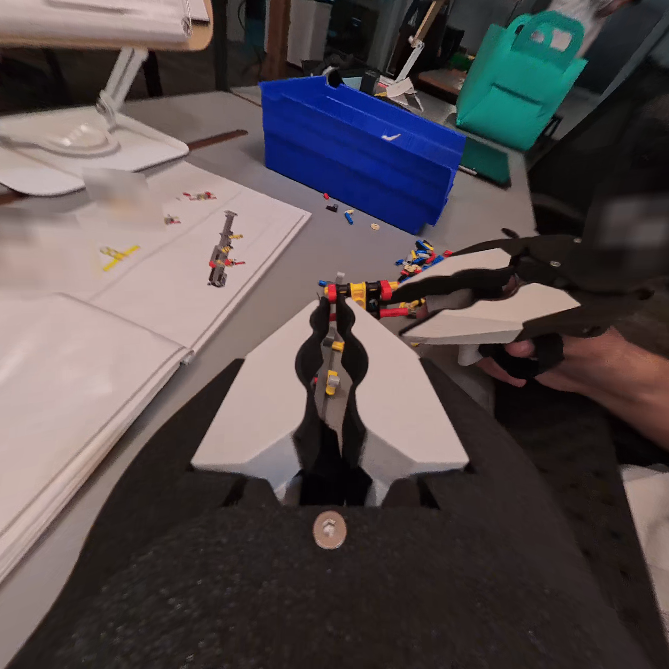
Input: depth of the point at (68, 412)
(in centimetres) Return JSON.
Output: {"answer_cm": 16.8}
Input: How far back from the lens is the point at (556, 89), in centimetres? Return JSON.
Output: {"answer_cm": 91.6}
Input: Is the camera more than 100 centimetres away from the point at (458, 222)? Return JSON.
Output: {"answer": false}
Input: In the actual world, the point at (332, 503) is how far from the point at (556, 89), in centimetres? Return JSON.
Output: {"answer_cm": 137.6}
